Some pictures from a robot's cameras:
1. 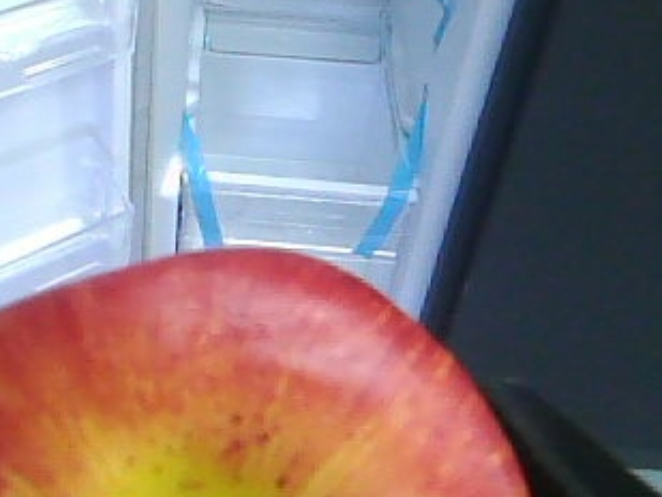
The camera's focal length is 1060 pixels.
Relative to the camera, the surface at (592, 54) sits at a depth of 105.2 cm.
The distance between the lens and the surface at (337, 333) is 9.9 cm.
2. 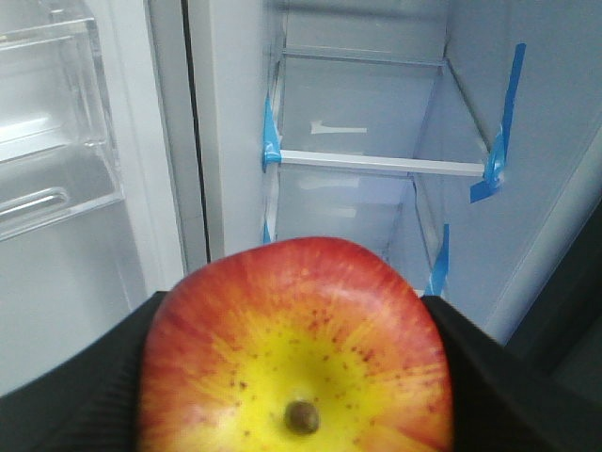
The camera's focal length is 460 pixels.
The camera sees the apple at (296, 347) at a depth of 8.6 cm.
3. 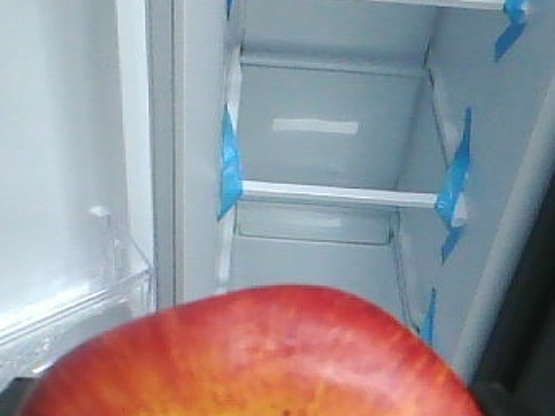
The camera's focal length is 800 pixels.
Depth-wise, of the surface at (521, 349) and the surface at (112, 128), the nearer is the surface at (112, 128).
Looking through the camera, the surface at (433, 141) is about 114.2 cm away.
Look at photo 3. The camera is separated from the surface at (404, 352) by 9.9 cm.
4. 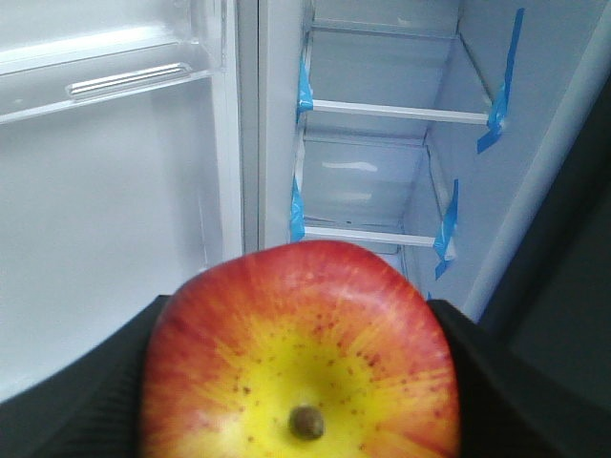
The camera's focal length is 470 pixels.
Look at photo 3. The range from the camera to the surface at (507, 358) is 90.2 cm.
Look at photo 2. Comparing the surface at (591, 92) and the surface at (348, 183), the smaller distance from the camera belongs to the surface at (591, 92).
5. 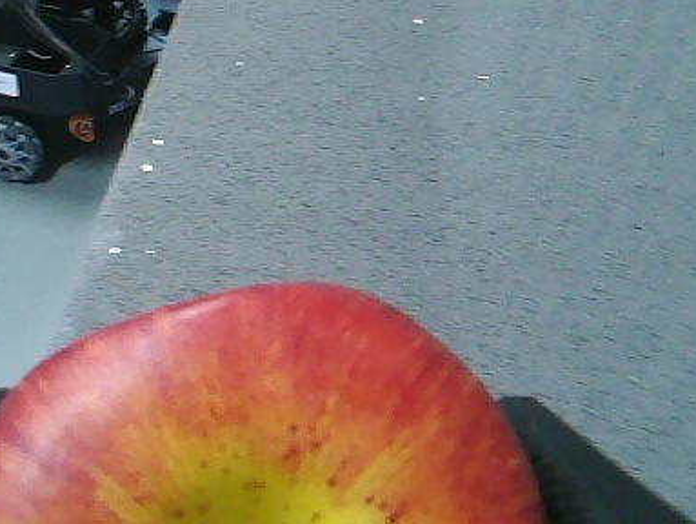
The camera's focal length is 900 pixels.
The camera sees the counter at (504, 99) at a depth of 74.2 cm.
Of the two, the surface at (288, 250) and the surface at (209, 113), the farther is the surface at (209, 113).
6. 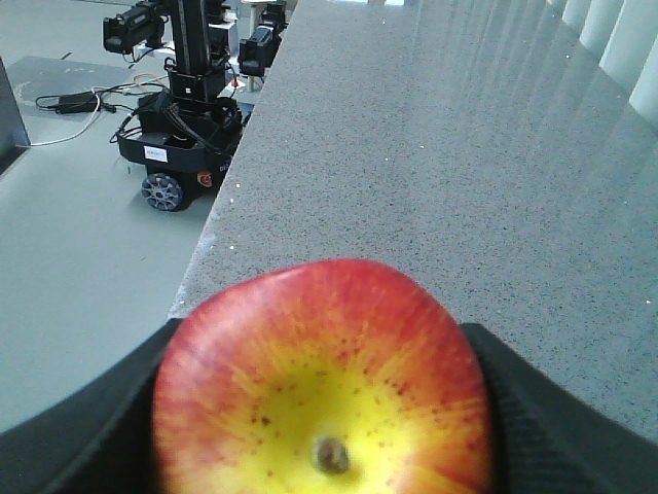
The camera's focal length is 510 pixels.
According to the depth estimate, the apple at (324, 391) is 8.7 cm from the camera.
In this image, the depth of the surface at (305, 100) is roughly 86.1 cm.
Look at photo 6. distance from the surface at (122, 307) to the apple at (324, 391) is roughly 163.0 cm
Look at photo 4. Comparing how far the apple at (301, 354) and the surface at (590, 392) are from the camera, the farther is the surface at (590, 392).
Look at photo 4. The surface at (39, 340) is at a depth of 48.4 cm.
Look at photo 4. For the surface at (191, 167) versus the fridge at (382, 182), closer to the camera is the surface at (191, 167).
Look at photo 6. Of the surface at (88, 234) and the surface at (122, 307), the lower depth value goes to the surface at (122, 307).
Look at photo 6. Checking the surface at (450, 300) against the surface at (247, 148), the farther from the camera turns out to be the surface at (247, 148).
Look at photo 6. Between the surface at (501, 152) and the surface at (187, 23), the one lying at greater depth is the surface at (187, 23).
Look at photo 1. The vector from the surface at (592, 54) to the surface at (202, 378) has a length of 101.5 cm.
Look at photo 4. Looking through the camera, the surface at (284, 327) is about 8.9 cm away.
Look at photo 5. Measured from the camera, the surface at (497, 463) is 9.4 cm away.
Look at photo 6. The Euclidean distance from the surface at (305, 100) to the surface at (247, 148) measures 18.4 cm.
